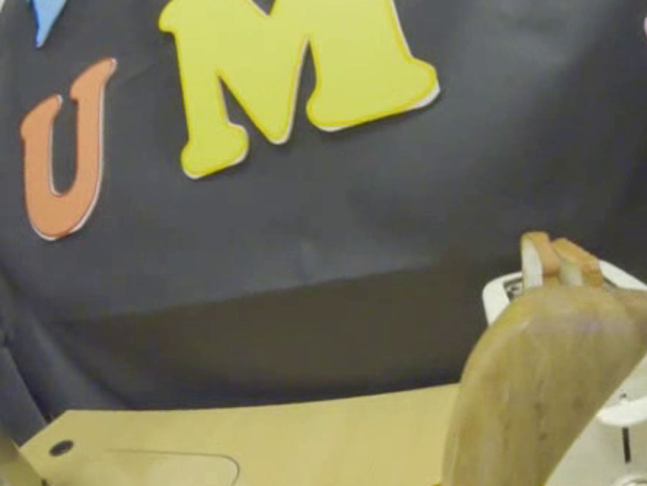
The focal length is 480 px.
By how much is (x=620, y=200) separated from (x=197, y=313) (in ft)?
1.742

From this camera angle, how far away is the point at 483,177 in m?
0.429

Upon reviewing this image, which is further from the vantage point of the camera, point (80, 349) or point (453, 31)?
point (80, 349)

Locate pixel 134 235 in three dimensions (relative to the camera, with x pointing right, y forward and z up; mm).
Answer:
(-280, 665, 21)

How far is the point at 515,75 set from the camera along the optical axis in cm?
39.0

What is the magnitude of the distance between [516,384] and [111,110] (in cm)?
75.8

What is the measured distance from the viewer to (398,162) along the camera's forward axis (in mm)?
465

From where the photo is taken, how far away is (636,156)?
1.196 feet

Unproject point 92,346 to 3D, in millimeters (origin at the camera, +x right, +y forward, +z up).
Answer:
(-437, 783, -185)

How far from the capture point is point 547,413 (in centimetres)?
7.5

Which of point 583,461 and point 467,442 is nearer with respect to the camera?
point 467,442

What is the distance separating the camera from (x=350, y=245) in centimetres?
50.9

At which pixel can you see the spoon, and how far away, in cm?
(536,394), 7.6 cm

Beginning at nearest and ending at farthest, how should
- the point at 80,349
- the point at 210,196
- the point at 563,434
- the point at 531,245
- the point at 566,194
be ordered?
the point at 563,434
the point at 531,245
the point at 566,194
the point at 210,196
the point at 80,349

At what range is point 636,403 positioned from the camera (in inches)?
7.80

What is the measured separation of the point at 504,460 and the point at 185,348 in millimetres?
646

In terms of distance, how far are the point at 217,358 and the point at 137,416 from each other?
237 mm

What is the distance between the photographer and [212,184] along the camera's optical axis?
586mm
